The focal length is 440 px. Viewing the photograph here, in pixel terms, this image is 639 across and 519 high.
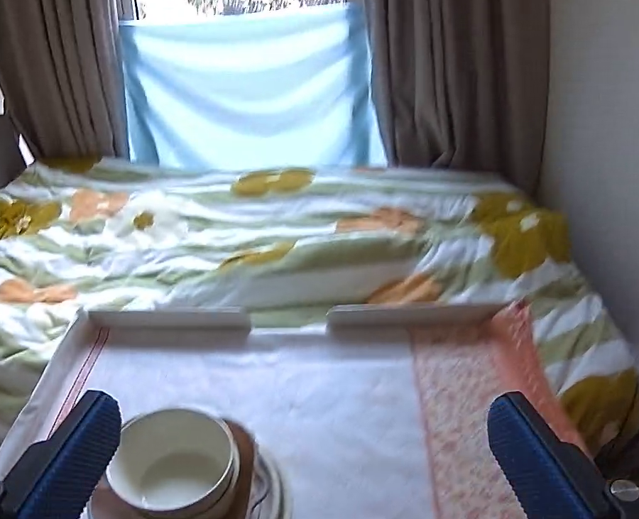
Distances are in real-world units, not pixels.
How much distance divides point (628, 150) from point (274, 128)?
124.4 cm

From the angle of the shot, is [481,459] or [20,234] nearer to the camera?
[481,459]

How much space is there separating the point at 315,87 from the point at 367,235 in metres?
0.88

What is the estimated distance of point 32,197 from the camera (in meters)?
1.28

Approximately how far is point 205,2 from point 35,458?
1.75 m

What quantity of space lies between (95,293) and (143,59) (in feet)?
3.38

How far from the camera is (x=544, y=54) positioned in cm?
120.9

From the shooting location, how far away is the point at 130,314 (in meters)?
0.59

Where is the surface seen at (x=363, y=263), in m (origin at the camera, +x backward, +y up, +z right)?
(-0.936, -0.009, 0.095)

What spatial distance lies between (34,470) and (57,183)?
1629 millimetres

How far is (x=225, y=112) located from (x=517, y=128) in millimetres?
1086

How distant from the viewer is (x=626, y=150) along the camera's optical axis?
2.838 ft

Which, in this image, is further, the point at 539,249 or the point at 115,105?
the point at 115,105

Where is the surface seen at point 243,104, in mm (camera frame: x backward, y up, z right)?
(-1605, 607, -290)

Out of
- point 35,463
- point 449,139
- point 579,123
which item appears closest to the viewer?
point 35,463

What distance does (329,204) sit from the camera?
1.24 metres

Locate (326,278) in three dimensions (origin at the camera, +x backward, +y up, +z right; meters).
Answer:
(-0.919, -0.040, 0.016)

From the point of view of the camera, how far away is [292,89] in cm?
158.9

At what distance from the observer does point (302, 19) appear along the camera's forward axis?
1.45 meters

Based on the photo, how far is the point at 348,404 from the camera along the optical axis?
48.1cm

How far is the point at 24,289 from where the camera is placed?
3.091ft

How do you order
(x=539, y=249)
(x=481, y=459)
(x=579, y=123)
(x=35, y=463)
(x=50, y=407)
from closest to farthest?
(x=35, y=463)
(x=481, y=459)
(x=50, y=407)
(x=539, y=249)
(x=579, y=123)

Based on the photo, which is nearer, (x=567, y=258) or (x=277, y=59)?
(x=567, y=258)
